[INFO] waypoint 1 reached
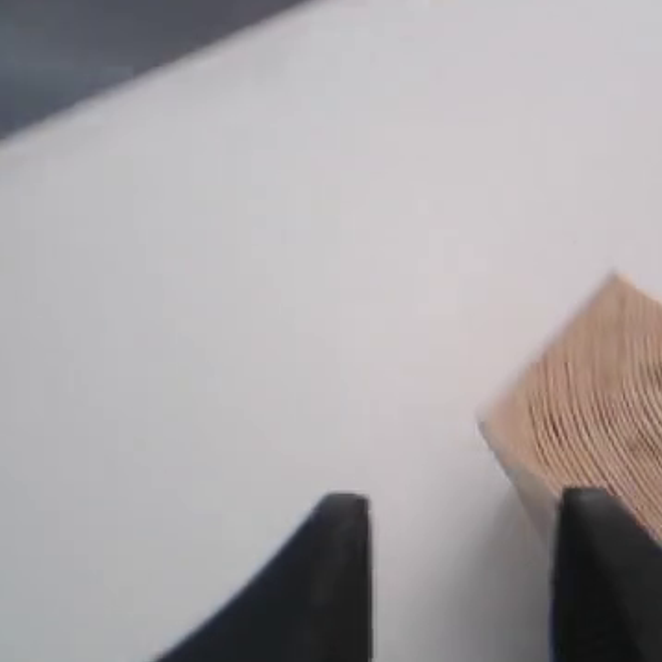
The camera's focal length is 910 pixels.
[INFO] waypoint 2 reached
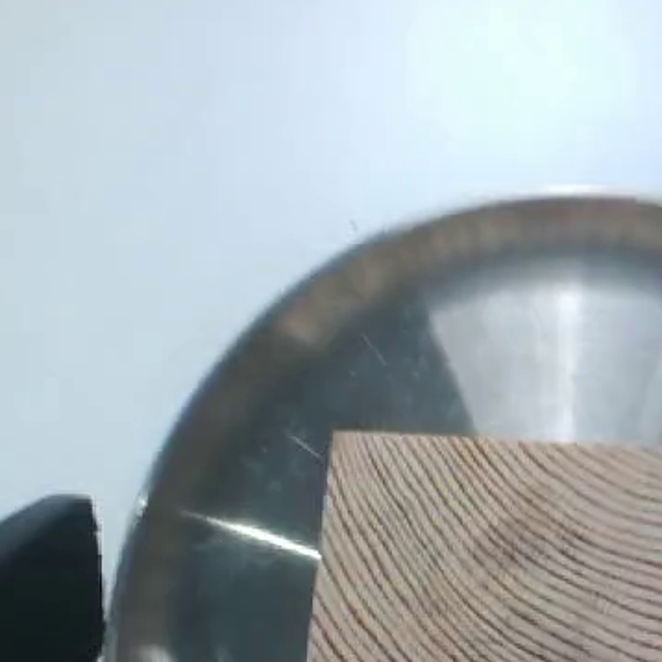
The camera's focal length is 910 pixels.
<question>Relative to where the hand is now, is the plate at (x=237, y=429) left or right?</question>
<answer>left</answer>
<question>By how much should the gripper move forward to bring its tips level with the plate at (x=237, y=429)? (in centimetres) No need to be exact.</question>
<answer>16</answer>
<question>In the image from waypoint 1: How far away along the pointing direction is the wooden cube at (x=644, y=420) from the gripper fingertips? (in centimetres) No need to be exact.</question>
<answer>19</answer>
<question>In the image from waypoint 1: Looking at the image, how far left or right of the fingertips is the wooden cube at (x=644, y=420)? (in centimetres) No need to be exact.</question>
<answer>right 6</answer>
